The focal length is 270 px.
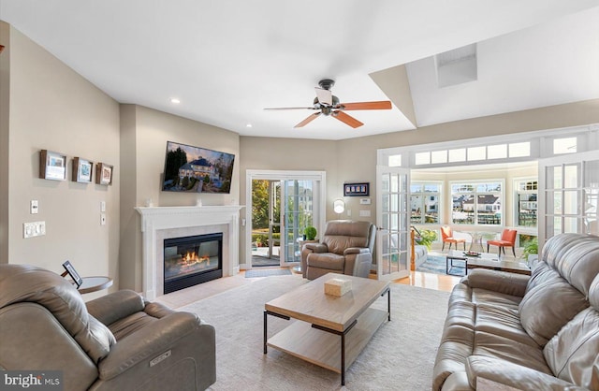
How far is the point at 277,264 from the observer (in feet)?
18.9

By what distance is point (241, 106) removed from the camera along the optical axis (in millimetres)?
3762

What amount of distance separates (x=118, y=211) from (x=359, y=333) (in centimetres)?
340

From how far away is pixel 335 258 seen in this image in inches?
168

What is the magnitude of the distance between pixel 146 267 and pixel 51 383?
9.12ft

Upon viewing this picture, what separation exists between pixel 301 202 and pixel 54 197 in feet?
13.2

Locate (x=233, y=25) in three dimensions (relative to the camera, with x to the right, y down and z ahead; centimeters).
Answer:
(-51, -131, 207)

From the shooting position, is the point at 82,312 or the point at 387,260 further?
the point at 387,260

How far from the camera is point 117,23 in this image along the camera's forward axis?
205 cm

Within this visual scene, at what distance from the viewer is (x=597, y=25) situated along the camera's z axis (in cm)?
264

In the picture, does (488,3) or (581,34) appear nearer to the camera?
(488,3)

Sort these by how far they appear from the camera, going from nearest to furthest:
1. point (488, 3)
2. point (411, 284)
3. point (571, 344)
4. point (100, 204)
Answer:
point (571, 344) → point (488, 3) → point (100, 204) → point (411, 284)

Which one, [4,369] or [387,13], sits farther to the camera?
[387,13]

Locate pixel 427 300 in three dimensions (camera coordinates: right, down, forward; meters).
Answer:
(1.71, 1.41, 3.60)

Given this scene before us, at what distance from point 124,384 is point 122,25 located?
242cm

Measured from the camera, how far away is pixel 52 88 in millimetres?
2539

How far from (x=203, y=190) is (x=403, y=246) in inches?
146

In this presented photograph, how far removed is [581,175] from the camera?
321cm

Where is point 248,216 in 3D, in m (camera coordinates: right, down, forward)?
(-1.01, 0.42, 5.29)

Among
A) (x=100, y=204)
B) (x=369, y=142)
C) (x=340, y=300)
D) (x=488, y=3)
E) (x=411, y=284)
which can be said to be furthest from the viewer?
(x=369, y=142)

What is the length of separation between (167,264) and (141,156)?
1635mm

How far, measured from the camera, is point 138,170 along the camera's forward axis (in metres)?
3.67

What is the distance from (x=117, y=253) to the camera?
362 centimetres
